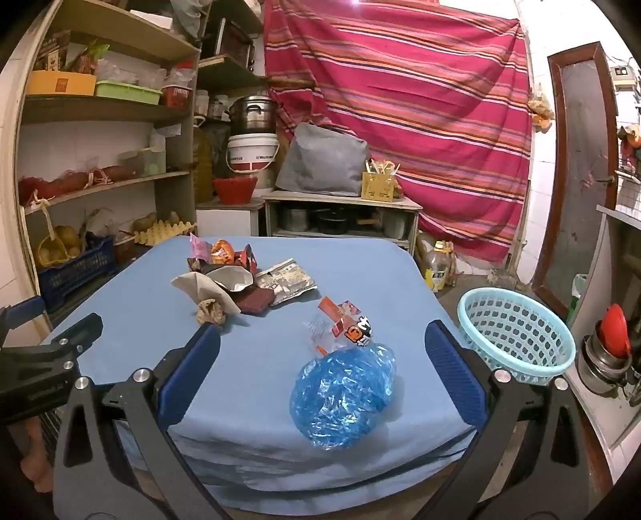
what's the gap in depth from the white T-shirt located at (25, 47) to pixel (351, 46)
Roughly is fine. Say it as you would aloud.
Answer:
not in frame
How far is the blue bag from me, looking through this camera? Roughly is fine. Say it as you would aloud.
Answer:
seven inches
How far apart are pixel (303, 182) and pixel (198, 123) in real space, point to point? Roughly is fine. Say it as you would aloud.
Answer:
twenty-seven inches
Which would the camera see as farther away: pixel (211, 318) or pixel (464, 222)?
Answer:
pixel (464, 222)
